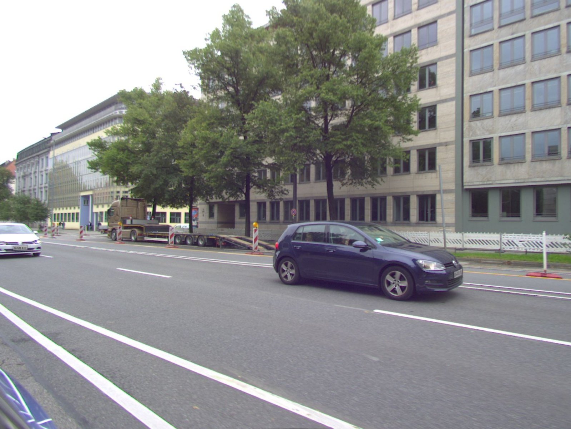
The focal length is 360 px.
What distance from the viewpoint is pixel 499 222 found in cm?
2257

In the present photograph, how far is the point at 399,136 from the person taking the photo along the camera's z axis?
27.1 metres

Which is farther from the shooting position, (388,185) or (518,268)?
(388,185)

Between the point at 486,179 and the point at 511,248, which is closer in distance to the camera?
the point at 511,248

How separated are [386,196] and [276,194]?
473 inches

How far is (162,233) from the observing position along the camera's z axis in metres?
27.8

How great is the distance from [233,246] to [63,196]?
73.2m

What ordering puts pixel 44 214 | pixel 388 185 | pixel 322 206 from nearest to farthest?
1. pixel 388 185
2. pixel 322 206
3. pixel 44 214

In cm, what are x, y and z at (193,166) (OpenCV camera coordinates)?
(-685, -352, 2704)

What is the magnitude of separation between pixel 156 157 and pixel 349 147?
17.2 meters

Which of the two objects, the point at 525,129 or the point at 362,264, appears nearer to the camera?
the point at 362,264

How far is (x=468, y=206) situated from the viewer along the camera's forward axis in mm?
23851

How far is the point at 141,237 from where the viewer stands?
30082 millimetres

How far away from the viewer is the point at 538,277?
972cm

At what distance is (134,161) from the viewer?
36621 mm

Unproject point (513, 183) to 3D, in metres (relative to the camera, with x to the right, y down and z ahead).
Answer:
(14.27, -1.89, 21.81)

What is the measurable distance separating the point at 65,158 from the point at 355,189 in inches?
2952

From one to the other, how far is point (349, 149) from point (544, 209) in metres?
12.6

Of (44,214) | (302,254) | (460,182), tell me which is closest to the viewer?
(302,254)

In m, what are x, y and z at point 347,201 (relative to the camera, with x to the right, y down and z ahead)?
(5.30, -1.08, 30.26)

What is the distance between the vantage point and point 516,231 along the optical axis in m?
21.9

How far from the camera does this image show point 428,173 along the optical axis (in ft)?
83.9

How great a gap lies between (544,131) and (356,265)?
20621 mm
